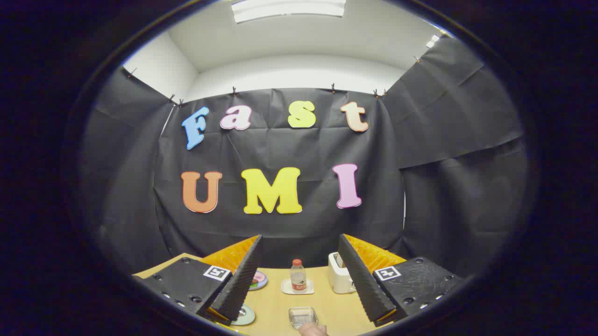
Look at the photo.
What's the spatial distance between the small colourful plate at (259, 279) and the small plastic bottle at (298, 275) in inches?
I get 11.3 inches.

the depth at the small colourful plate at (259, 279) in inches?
Somewhere near 20.0 inches.

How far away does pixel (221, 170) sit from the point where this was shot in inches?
Depth: 33.6 inches.

